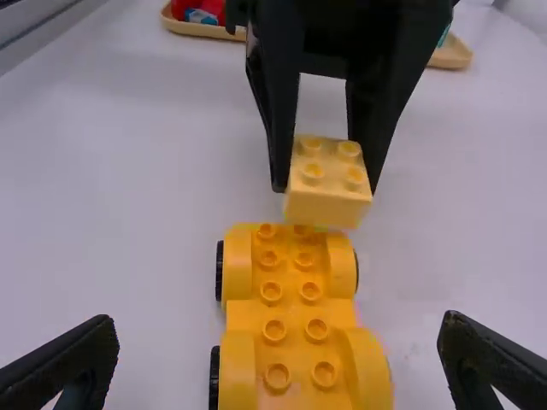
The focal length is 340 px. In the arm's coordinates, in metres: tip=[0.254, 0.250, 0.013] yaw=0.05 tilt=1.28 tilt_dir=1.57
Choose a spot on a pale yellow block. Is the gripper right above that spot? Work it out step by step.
Pale yellow block: pixel (328, 184)
Where the gripper would land: (263, 373)
Offset right in the image ≈ 0.020 m
Offset up in the image ≈ 0.058 m
Image right, in the arm's axes = (cos(yaw), sin(yaw)) = (cos(0.05), sin(0.05)) = (0.999, 0.050)
Image up, in the arm's axes = (-sin(yaw), cos(yaw)) = (-0.050, 0.999)
Move = offset right * image right + offset up * image up = 0.020 * (0.999, 0.050) + 0.058 * (-0.050, 0.999) = (0.017, 0.059) m
Goal = tip + move = (0.254, 0.250) + (0.017, 0.059) = (0.271, 0.309) m
Length of the move = sqrt(0.017^2 + 0.059^2) = 0.061 m
Lined up (within 0.02 m)? 0.061 >= 0.02, so no
